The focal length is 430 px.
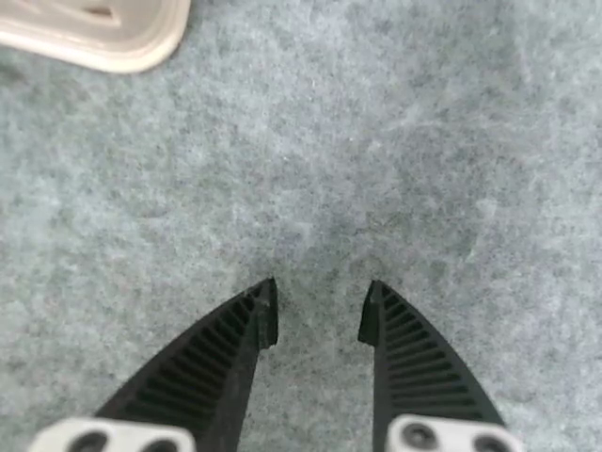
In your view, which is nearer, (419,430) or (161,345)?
(419,430)

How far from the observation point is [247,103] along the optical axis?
0.415 ft

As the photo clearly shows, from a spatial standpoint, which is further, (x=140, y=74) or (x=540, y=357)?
(x=540, y=357)

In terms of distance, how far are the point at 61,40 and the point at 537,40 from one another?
145 millimetres

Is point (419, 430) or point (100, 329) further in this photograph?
point (100, 329)

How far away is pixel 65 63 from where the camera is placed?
117 mm

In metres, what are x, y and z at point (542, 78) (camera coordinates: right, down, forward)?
(0.081, -0.047, 0.141)

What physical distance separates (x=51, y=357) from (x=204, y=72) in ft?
0.300

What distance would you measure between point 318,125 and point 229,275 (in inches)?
2.07

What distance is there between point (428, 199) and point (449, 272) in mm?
25

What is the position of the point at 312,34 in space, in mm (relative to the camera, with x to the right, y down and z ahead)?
(5, -56, 129)

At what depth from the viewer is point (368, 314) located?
115 mm

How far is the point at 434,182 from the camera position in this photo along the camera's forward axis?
136 mm

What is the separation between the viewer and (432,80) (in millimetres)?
135

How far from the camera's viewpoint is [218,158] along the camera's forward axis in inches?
4.94

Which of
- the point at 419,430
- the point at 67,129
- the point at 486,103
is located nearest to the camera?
the point at 419,430

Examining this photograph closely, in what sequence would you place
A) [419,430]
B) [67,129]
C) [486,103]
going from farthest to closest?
[486,103]
[67,129]
[419,430]

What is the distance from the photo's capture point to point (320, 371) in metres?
0.134

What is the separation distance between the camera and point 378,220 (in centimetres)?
13.4

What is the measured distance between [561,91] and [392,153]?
0.062 meters

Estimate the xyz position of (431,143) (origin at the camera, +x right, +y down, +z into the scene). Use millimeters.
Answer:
(43, -24, 136)

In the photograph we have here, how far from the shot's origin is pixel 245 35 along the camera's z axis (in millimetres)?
125
